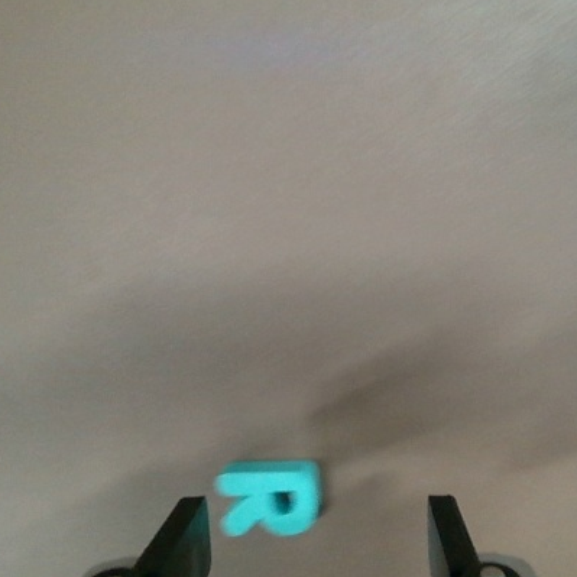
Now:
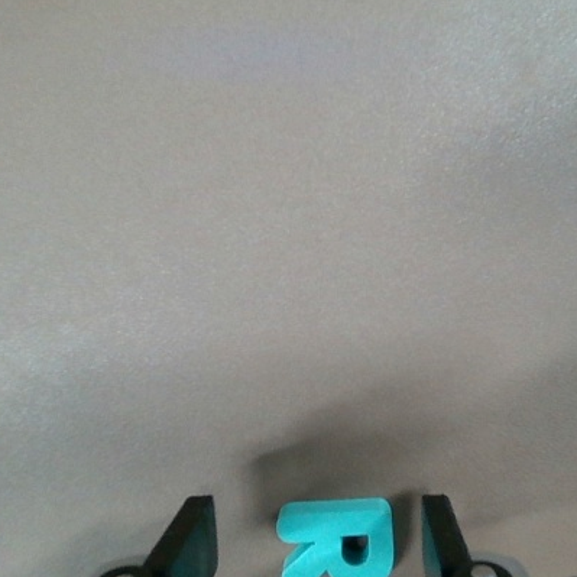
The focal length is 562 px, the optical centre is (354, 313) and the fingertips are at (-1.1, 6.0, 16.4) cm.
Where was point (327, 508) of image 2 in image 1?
[261, 468]
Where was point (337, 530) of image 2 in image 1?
[270, 486]
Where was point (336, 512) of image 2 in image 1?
[270, 472]
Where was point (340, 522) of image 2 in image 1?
[273, 480]
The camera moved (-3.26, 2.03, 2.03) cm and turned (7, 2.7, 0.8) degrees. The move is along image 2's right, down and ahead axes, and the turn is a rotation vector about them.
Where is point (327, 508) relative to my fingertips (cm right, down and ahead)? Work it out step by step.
Match in image 1: (261, 468)
Lens distortion: small
Corrected for the turn = (261, 468) rotated by (-7, -2.7, -0.8) degrees = (232, 548)
Parallax in x = 232 - 327 = -95 px
Pixels from centre = 232 - 354 = -122 px
Depth = (focal length * move right - pixels from centre * move ahead) / parallax = (562 * (-3.26) - (-122) * 2.03) / (-95) = (-1832.12 - (-247.66)) / (-95) = -1584.46 / (-95) = 16.7 cm
Right of the camera = (x - centre x) * depth / focal length = (327 - 354) * 16.7 / 562 = -0.8 cm
Down from the camera = (y - centre y) * depth / focal length = (508 - 313) * 16.7 / 562 = 5.8 cm
Offset = (right, down, depth) - fingertips = (-0.8, 5.8, 16.7) - (-1.1, 6.0, 16.4) = (0.3, -0.2, 0.3) cm
Between the fingers? yes
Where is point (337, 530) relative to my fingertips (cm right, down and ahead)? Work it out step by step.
Match in image 1: (270, 486)
Lens distortion: small
Corrected for the turn = (270, 486) rotated by (-7, -2.7, -0.8) degrees = (241, 568)
Parallax in x = 241 - 337 = -96 px
Pixels from centre = 241 - 354 = -113 px
Depth = (focal length * move right - pixels from centre * move ahead) / parallax = (562 * (-3.26) - (-113) * 2.03) / (-96) = (-1832.12 - (-229.39)) / (-96) = -1602.73 / (-96) = 16.7 cm
Right of the camera = (x - centre x) * depth / focal length = (337 - 354) * 16.7 / 562 = -0.5 cm
Down from the camera = (y - centre y) * depth / focal length = (530 - 313) * 16.7 / 562 = 6.4 cm
Offset = (right, down, depth) - fingertips = (-0.5, 6.4, 16.7) - (-1.1, 6.0, 16.4) = (0.6, 0.4, 0.3) cm
Between the fingers? yes
